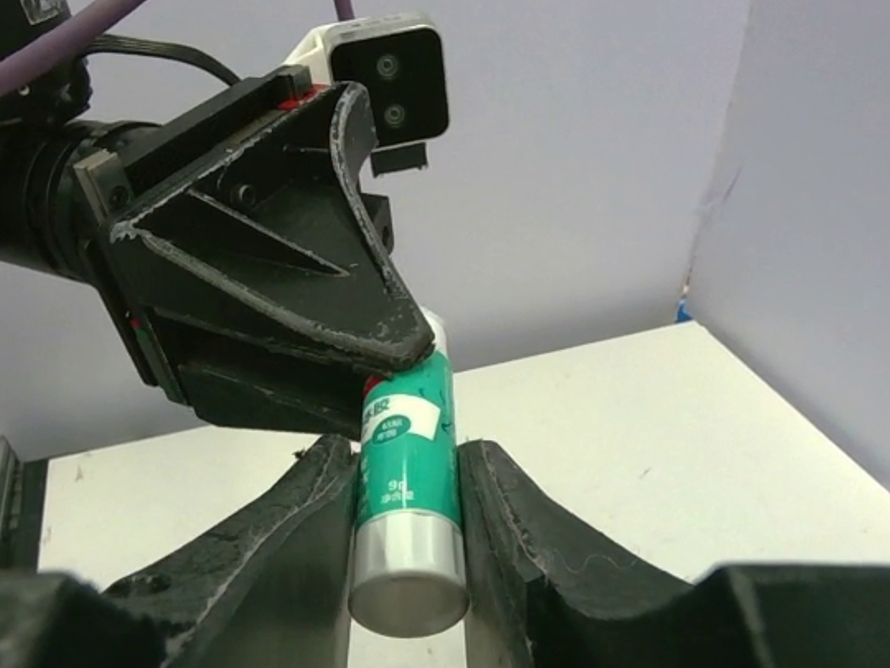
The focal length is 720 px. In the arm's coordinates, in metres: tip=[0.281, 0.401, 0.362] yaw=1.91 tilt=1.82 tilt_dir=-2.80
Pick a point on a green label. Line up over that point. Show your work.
Green label: at (409, 408)
Going straight down, the gripper lands at: (407, 457)
Gap right in the image ~ 0.001 m
Gap up in the image ~ 0.000 m
Image right, in the arm's axes = (cos(yaw), sin(yaw)) = (cos(1.91), sin(1.91)) = (-0.333, 0.943)
Image up, in the arm's axes = (-sin(yaw), cos(yaw)) = (-0.943, -0.333)
Move = gap right * image right + gap up * image up = 0.001 * (-0.333, 0.943) + 0.000 * (-0.943, -0.333) = (0.000, 0.001) m
Goal = tip + move = (0.281, 0.401) + (0.000, 0.001) = (0.281, 0.402) m
Distance to move = sqrt(0.000**2 + 0.001**2) = 0.001 m
Lined up before moving (within 0.02 m)? 0.001 < 0.02, so yes
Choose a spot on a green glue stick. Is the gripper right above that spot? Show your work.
Green glue stick: at (409, 597)
Going straight down, the gripper lands at: (407, 457)
Gap right in the image ~ 0.001 m
Gap up in the image ~ -0.040 m
Image right, in the arm's axes = (cos(yaw), sin(yaw)) = (cos(1.91), sin(1.91)) = (-0.333, 0.943)
Image up, in the arm's axes = (-sin(yaw), cos(yaw)) = (-0.943, -0.333)
Move = gap right * image right + gap up * image up = 0.001 * (-0.333, 0.943) + (-0.040) * (-0.943, -0.333) = (0.037, 0.014) m
Goal = tip + move = (0.281, 0.401) + (0.037, 0.014) = (0.318, 0.415) m
Distance to move = sqrt(0.037**2 + 0.014**2) = 0.040 m
Lined up (within 0.02 m)? 0.040 >= 0.02, so no
